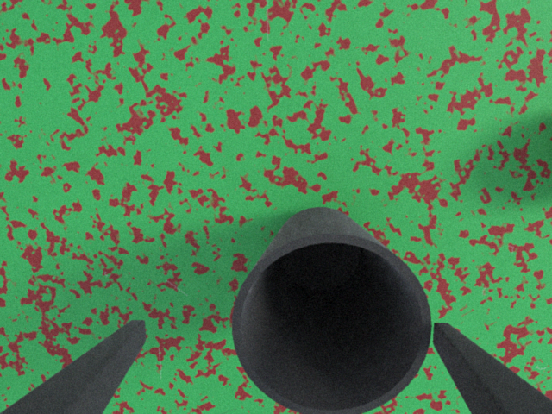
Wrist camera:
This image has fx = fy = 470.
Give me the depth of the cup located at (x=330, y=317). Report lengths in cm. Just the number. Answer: 21.8
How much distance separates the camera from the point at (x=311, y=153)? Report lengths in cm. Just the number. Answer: 23.2
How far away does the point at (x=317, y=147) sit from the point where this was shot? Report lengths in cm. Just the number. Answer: 23.2
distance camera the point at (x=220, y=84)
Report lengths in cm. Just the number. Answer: 22.8
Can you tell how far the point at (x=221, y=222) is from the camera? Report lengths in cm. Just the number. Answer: 24.2
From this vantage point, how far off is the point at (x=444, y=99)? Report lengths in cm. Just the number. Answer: 22.4
